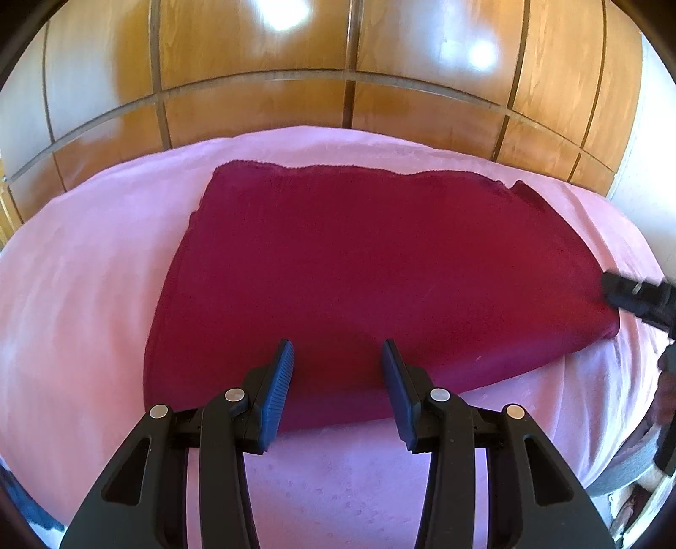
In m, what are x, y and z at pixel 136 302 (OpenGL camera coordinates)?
(-0.169, -0.019, -0.172)

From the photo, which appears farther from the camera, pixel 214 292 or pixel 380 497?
pixel 214 292

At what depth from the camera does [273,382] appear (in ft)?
0.28

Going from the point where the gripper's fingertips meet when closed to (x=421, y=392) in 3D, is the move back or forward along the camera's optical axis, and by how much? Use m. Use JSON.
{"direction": "back", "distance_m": 0.052}

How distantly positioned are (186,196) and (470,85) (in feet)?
1.92

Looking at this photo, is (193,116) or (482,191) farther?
(193,116)

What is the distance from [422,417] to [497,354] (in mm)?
91

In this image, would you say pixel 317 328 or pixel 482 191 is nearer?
pixel 317 328

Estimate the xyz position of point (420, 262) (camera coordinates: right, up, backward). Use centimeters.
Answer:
(5.7, 1.2, -17.1)

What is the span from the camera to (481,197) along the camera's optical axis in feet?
0.81

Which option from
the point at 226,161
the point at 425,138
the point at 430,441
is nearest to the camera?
the point at 430,441

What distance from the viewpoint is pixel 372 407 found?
116mm

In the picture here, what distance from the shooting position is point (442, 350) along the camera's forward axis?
0.13 m

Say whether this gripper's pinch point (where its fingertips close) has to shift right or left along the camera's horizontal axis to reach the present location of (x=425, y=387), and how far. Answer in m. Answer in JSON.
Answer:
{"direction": "right", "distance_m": 0.031}

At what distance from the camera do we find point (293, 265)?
6.38 inches

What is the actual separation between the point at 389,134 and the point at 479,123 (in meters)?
0.23

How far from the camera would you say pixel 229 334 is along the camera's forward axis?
0.13 m

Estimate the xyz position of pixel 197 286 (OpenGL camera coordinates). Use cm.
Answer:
(-8.5, -0.4, -14.4)

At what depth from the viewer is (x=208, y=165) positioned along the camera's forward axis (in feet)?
1.07

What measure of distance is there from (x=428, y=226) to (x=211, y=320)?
0.563ft

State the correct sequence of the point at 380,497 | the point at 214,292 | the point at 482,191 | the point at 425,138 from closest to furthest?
the point at 380,497 → the point at 214,292 → the point at 482,191 → the point at 425,138

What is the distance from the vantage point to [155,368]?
10.8 cm

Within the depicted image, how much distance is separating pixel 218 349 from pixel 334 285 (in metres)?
0.07

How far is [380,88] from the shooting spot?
15.65 inches

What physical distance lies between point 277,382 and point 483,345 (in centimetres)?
11.5

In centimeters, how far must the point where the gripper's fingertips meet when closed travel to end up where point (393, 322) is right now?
3.5

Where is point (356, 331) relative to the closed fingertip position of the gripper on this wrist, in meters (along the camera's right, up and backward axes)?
(0.011, 0.008, -0.004)
